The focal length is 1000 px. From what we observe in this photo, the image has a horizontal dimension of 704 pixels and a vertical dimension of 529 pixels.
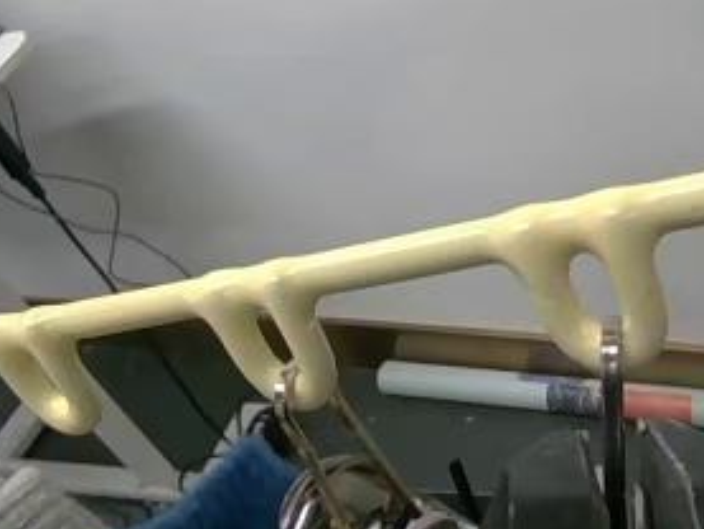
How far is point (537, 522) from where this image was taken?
0.075m

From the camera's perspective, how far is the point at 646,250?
0.107 metres

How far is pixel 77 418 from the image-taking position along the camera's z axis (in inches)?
6.15

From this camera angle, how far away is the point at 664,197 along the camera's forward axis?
0.104 metres
